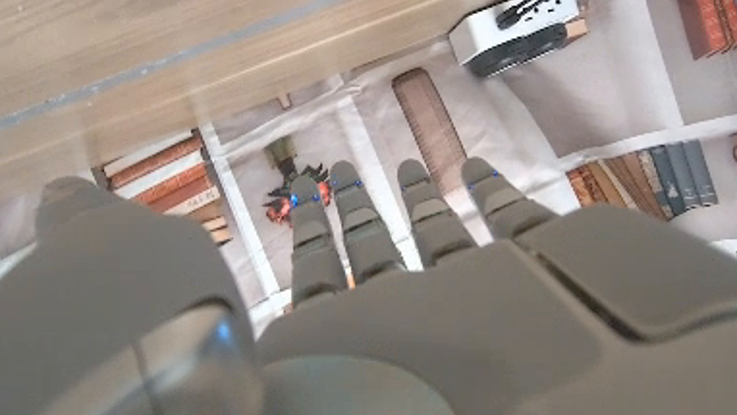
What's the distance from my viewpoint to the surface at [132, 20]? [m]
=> Its depth is about 0.224 m.
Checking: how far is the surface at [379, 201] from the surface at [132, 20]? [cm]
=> Straight line: 40.4 cm.
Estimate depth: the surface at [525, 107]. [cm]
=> Roughly 61.2 cm.
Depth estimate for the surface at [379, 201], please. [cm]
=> About 59.0 cm.
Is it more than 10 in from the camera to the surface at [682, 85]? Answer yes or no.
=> yes
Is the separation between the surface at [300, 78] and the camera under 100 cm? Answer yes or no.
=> yes
